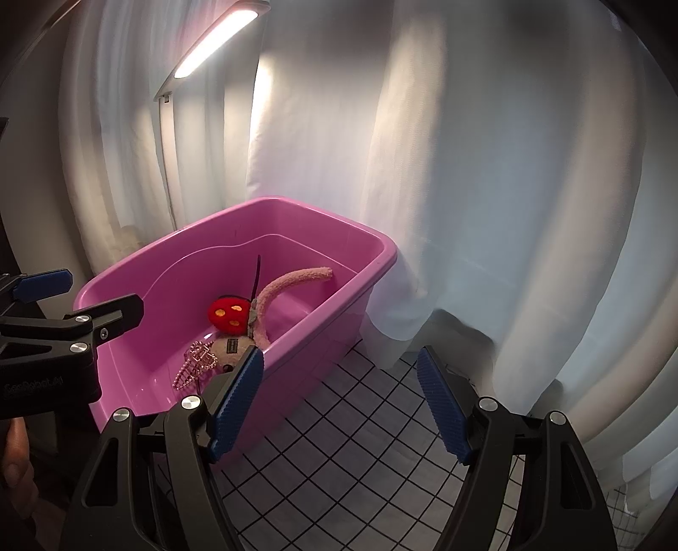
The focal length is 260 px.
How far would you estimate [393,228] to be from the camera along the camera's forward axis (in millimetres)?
294

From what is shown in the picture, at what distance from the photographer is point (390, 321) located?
0.340 meters

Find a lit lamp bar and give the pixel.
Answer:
(216,47)

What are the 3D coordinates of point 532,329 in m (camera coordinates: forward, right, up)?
(0.220, 0.204, -0.043)

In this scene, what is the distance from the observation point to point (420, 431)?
306mm

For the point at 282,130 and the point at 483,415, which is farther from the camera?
the point at 282,130

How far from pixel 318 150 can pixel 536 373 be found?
420mm

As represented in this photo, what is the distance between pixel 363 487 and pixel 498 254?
1.082ft

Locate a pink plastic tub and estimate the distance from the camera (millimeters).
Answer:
(382, 250), 298 millimeters

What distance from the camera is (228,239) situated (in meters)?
0.366

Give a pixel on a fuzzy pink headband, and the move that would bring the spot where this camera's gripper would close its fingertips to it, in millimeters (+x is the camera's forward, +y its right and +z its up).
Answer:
[289,279], offset (248, -77, 50)

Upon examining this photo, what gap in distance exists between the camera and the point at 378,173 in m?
0.289

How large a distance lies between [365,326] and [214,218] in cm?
27.0

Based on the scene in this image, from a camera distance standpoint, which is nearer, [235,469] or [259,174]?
[235,469]

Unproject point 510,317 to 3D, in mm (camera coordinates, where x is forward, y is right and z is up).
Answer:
(287, 222, -38)

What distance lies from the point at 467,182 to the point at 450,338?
24.1cm

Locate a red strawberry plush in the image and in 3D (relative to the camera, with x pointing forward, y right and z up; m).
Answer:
(229, 314), at (0.344, -0.158, -0.036)

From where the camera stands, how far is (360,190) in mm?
365

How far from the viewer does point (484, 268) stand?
11.95 inches

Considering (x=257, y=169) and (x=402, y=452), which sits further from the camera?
(x=257, y=169)

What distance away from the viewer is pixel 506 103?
0.626 ft
